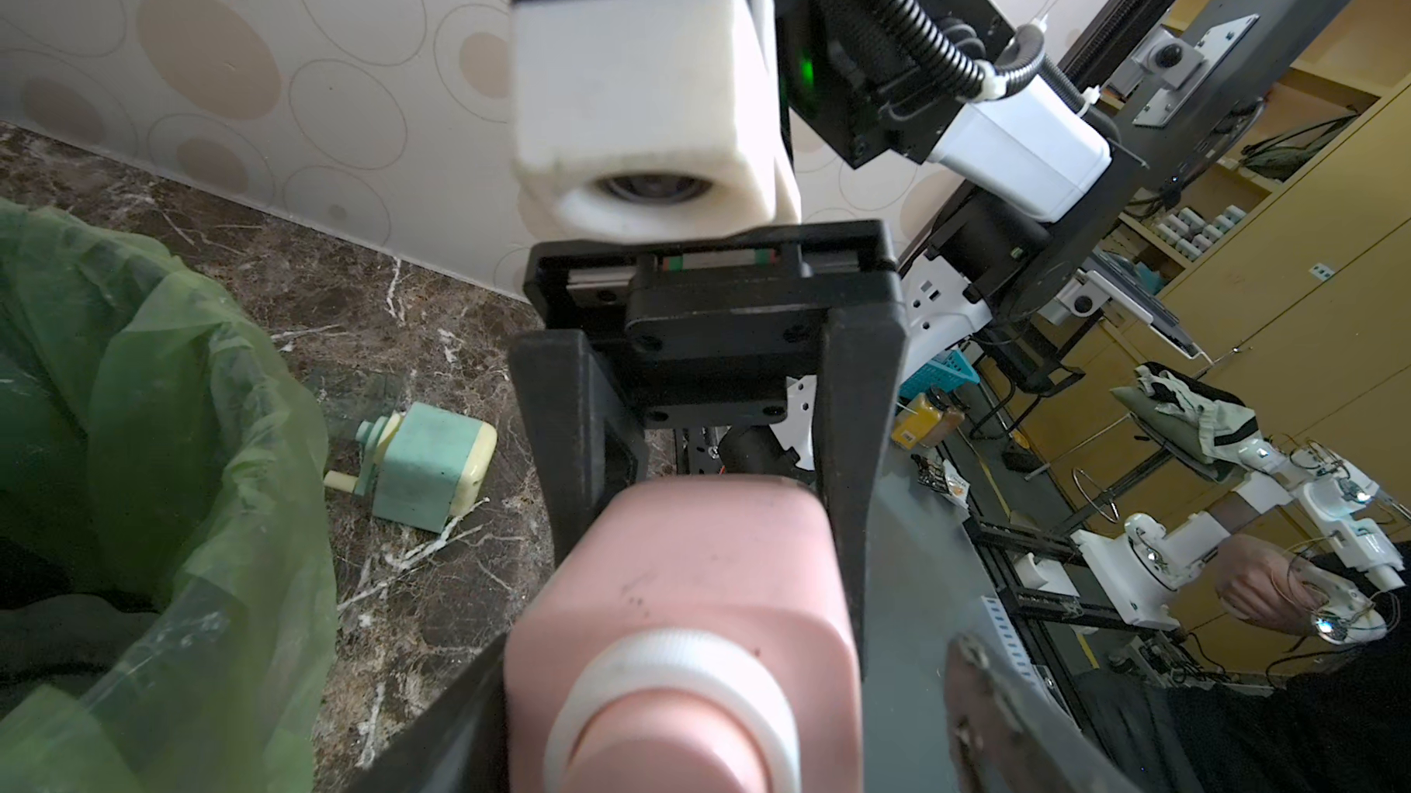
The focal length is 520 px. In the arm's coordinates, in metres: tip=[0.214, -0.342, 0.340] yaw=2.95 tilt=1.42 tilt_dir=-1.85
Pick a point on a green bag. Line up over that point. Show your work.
Green bag: pixel (163, 431)
Spot straight below the gripper: (740, 656)
Offset right in the image ≈ -0.173 m
Offset up in the image ≈ 0.098 m
Image right, in the arm's axes = (cos(yaw), sin(yaw)) = (cos(2.95), sin(2.95)) = (-0.982, 0.190)
Image up, in the arm's axes = (-sin(yaw), cos(yaw)) = (-0.190, -0.982)
Move = offset right × image right + offset up × image up = -0.173 × (-0.982, 0.190) + 0.098 × (-0.190, -0.982) = (0.151, -0.129) m
New position = tip + move = (0.214, -0.342) + (0.151, -0.129) = (0.365, -0.471) m
Distance to move = √(0.151² + (-0.129)²) = 0.199 m
Already lined up (within 0.02 m)? 0.199 ≥ 0.02, so no
